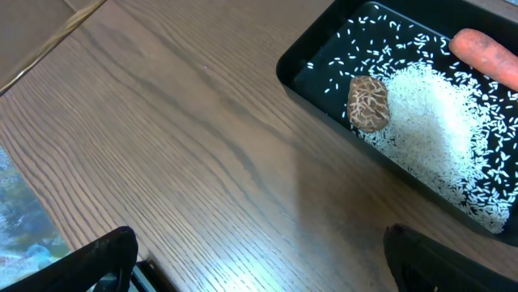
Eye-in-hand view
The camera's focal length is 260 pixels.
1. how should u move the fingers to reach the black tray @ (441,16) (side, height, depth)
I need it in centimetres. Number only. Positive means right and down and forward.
19.8, -7.4, 24.9
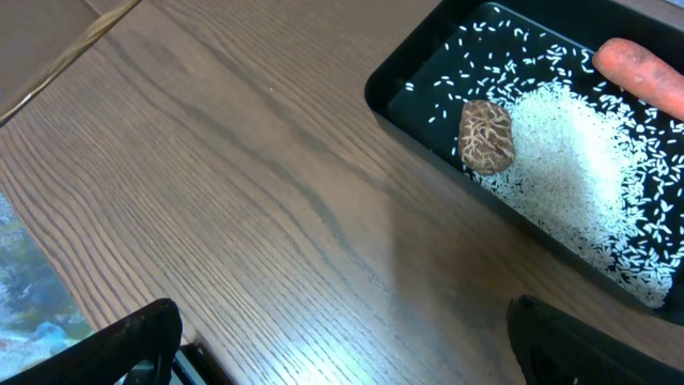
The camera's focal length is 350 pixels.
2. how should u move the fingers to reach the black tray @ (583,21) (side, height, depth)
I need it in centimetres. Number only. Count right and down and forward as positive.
19.8, -7.4, 24.9
